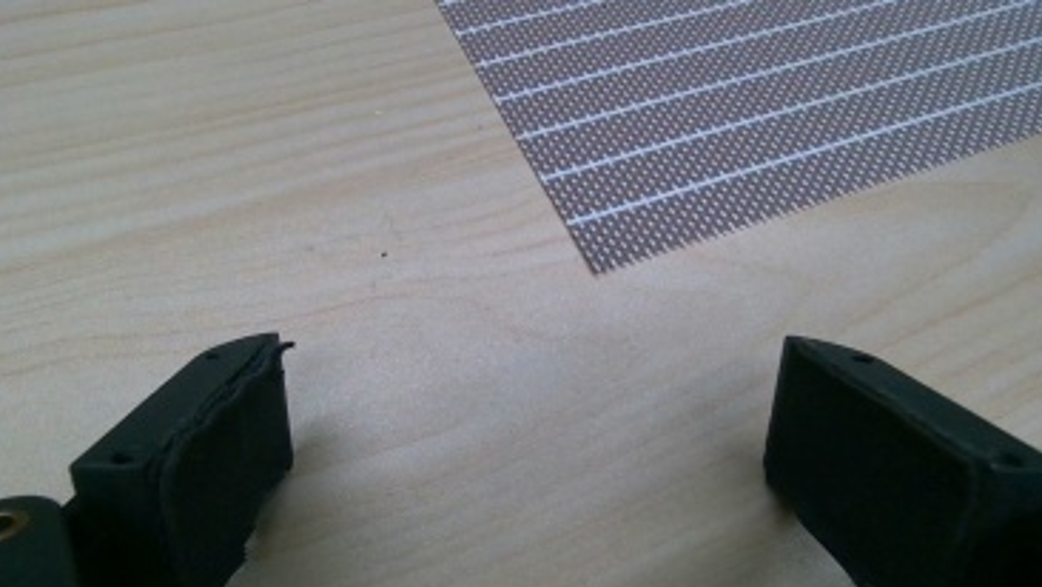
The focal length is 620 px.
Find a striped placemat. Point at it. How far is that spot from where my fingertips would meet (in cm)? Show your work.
Where the fingertips would meet: at (531, 383), depth ≈ 11.4 cm
Striped placemat: at (707, 115), depth ≈ 13.9 cm
Forward = object depth - fingertip depth = 13.9 - 11.4 = 2.5 cm
Right of the fingertips ≈ 4.2 cm
Down from the fingertips ≈ -5.9 cm
Total distance = sqrt(forward^2 + right^2 + down^2) = sqrt(2.5^2 + 4.2^2 + (-5.9)^2) = 7.7 cm
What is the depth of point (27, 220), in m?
0.124
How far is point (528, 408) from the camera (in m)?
0.106
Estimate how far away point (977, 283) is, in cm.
11.8
